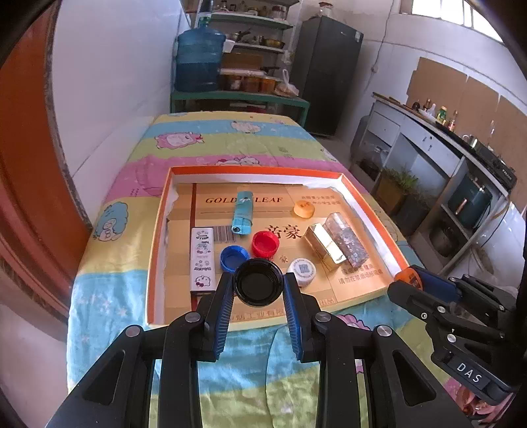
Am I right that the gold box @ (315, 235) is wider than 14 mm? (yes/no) yes
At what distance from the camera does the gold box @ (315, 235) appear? 238 mm
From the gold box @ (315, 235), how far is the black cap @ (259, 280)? 138 mm
